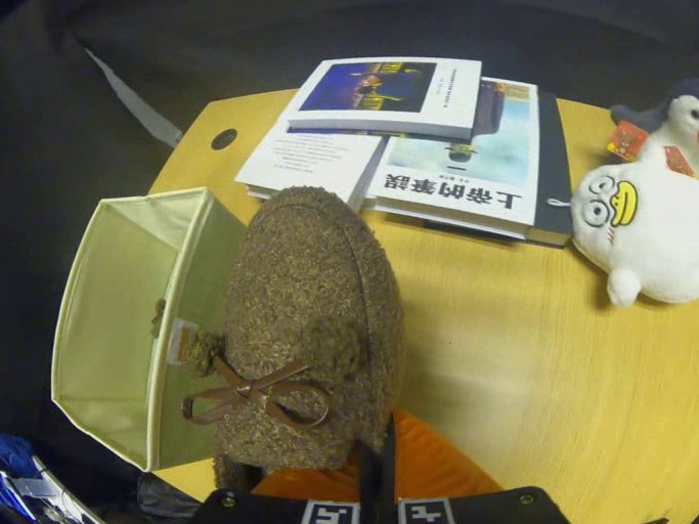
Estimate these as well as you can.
**Question:** Need depth of the spot at pixel (x=132, y=364) from the camera. Measure in centimetres.
**Answer:** Depth: 37.5 cm.

**Question:** Locate the open box with one point. It may not be in the frame, in which case answer "missing".
**Answer:** (x=123, y=330)

**Question:** the depth at the spot at pixel (x=216, y=263), in centimetres?
**Answer:** Roughly 28.0 cm.

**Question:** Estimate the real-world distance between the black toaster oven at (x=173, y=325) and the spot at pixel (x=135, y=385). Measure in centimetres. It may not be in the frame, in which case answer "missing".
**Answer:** missing

